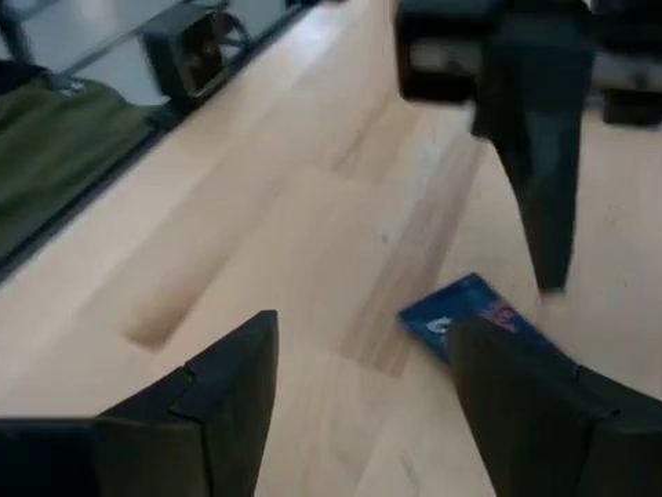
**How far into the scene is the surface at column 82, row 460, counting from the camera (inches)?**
1.4

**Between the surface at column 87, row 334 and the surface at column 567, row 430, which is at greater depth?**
surface at column 87, row 334

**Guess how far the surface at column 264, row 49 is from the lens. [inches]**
13.3

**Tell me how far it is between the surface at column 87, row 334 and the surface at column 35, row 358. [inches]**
0.8

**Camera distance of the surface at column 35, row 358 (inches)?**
7.0

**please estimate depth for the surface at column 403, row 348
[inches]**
7.1

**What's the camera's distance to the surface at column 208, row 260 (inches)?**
8.3

